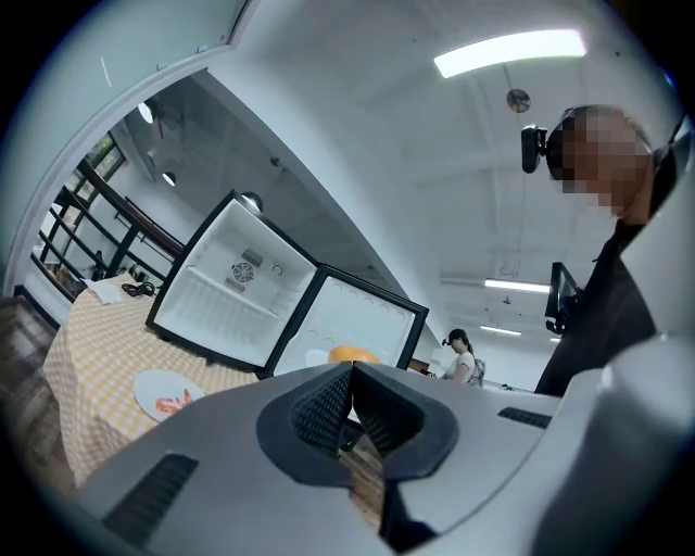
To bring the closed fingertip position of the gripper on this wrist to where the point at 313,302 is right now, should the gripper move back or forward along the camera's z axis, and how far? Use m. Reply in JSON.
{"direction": "forward", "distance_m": 0.446}

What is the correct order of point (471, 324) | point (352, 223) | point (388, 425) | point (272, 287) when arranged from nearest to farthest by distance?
point (388, 425) → point (272, 287) → point (352, 223) → point (471, 324)

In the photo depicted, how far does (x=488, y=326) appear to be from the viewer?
14.378 ft

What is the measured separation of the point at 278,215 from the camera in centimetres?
334.3

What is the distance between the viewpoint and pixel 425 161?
6.769ft

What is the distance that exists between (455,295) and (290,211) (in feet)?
15.929

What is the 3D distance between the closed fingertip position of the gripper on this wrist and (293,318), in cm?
48.7

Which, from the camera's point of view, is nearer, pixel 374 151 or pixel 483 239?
pixel 374 151

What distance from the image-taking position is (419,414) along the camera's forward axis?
5.2 cm

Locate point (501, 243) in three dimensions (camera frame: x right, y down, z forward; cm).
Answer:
(289.6, -68.6, 245.2)

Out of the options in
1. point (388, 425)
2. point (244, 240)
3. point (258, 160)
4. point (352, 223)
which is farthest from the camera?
point (258, 160)

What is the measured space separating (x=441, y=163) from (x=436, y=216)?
102.2 cm

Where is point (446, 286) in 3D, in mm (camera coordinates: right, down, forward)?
(2637, 184, 4099)

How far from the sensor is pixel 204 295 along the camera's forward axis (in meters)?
0.519

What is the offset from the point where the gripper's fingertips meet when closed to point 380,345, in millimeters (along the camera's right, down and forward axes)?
(90, 163, 396)

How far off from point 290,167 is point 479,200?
110.28 inches

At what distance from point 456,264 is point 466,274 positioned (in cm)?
43.1

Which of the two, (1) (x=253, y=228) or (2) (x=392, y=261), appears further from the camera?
(2) (x=392, y=261)

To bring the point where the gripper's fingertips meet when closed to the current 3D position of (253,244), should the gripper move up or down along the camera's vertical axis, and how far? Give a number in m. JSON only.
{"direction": "up", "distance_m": 0.202}

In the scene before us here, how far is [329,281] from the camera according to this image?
589 millimetres

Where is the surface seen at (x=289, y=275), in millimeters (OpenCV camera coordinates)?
(-283, -19, 734)

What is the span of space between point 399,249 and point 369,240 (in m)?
0.754

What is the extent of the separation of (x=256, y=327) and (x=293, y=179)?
9.017 ft

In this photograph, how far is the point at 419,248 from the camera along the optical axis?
306.0 cm

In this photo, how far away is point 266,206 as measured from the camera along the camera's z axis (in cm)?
316.8

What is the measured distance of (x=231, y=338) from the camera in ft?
1.847

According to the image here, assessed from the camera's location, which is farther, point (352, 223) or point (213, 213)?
point (352, 223)
